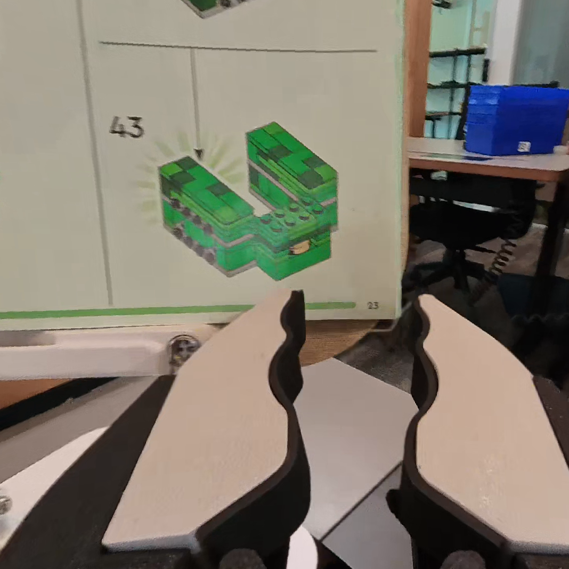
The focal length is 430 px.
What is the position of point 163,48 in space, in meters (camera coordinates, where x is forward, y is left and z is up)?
(0.147, 0.034, 0.070)

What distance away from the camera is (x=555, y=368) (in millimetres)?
1461

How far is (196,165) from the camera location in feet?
0.48

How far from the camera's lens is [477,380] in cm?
8.4

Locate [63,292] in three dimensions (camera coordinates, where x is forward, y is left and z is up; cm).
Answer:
(15.2, 6.8, -0.4)

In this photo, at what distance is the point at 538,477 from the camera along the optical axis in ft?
0.20

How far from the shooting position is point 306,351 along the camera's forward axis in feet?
0.51

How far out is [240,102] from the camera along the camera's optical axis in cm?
14.7

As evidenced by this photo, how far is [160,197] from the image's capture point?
149 mm

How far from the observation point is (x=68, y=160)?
0.491 feet

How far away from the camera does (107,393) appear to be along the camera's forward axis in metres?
0.42

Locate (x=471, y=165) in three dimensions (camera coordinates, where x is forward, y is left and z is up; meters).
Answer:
(1.346, -0.611, 0.379)
